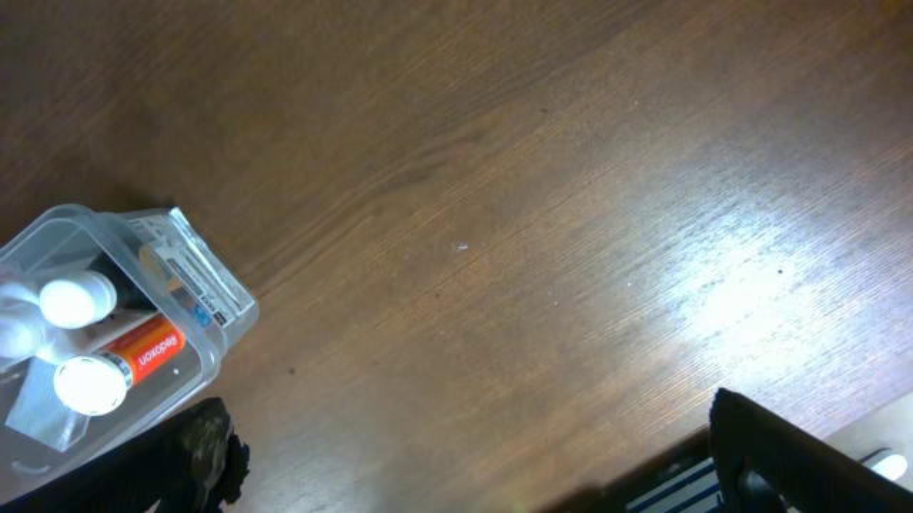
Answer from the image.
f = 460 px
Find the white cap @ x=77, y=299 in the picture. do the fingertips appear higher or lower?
lower
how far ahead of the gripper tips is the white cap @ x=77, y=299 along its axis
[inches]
5.7
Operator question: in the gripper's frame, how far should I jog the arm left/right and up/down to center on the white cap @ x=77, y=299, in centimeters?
left: 20.7, then down: 5.6
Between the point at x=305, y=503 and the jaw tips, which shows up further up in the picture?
the jaw tips
